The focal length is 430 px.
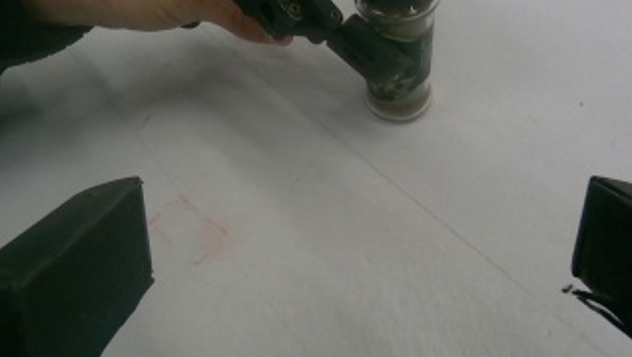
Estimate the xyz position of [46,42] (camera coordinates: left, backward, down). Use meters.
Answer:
(0.153, -0.245, -0.077)

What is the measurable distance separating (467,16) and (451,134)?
0.109 m

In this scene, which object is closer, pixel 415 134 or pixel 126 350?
pixel 126 350

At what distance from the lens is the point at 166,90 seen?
310 mm

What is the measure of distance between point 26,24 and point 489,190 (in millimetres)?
265

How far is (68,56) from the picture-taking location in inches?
13.74

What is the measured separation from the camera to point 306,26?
0.197 metres

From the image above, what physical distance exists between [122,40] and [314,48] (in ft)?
0.531

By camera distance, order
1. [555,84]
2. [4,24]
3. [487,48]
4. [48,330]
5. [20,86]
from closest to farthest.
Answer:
[48,330] → [4,24] → [555,84] → [487,48] → [20,86]

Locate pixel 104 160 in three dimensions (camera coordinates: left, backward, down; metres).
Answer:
(0.137, -0.282, -0.012)

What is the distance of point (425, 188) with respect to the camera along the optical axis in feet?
0.774

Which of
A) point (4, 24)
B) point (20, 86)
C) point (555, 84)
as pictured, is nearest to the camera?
point (4, 24)

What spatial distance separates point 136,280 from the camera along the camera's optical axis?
0.084m

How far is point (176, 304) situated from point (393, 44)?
0.170m

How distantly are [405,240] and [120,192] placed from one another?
0.165 metres

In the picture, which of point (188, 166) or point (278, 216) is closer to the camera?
point (278, 216)

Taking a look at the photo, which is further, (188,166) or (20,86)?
(20,86)

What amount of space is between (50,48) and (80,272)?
0.235 meters

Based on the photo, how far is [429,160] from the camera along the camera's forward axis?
24.5cm

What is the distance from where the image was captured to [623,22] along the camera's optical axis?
281mm

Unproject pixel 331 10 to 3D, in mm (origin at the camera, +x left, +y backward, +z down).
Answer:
(-8, -199, -78)

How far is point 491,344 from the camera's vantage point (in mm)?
189

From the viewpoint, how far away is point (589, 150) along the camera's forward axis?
23.3 centimetres
